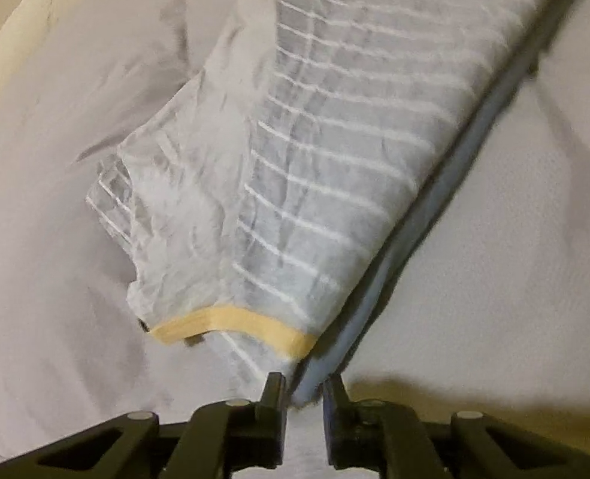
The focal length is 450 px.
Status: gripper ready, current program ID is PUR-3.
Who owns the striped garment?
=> I can't tell from the photo who owns it.
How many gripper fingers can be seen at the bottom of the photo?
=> There are two gripper fingers.
Tell me if the spot at (225, 45) is nearer to the camera than 79 cm.
=> yes
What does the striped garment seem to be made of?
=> It seems to be made of a soft fabric, such as cotton.
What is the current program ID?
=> The current program ID is PUR-3.
